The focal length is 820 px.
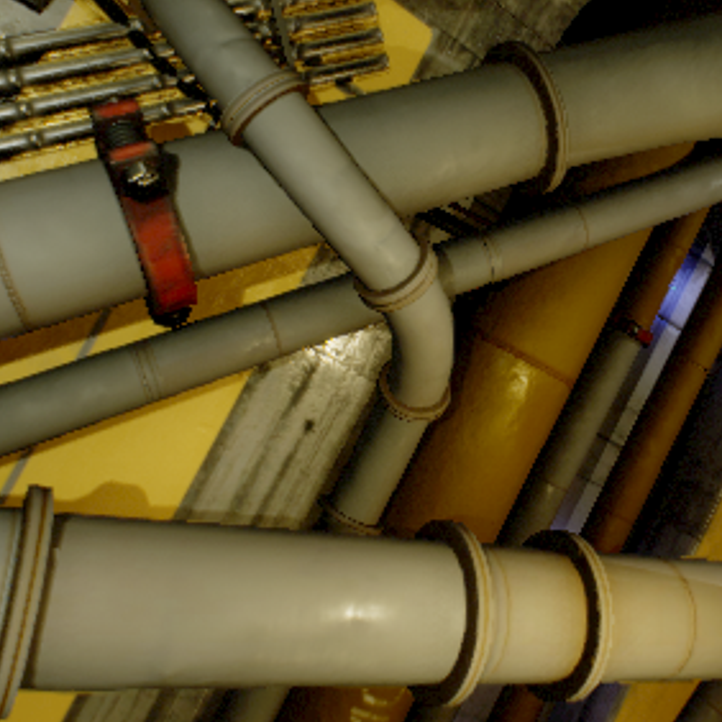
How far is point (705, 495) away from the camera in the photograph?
4972mm

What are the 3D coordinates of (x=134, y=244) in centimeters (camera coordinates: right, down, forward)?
(-71, -38, 270)

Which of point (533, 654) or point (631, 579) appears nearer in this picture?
point (533, 654)

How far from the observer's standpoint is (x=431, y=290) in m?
3.00

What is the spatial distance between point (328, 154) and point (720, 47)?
5.21ft

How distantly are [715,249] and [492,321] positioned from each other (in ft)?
6.63

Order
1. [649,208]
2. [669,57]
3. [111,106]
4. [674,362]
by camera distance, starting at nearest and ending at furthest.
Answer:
1. [111,106]
2. [669,57]
3. [649,208]
4. [674,362]

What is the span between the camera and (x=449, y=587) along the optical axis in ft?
9.64

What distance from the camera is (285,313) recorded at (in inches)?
131

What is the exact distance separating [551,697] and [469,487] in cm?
101

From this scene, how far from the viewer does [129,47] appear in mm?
3192

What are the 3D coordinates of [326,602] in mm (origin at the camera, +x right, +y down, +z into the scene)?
(-93, 763, 2740)

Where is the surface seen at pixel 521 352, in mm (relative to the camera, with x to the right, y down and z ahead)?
(786, -54, 3897)

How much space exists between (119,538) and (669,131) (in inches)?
99.2

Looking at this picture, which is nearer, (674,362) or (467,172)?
(467,172)

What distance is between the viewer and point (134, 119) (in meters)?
2.63

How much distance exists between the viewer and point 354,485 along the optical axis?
3757 mm

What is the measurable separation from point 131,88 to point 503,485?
243 centimetres

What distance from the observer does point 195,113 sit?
3325 millimetres

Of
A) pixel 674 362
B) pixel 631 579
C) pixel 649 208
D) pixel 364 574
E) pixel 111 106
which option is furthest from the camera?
pixel 674 362

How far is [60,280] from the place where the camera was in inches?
106

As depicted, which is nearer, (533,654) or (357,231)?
(357,231)

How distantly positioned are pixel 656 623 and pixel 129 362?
2285mm
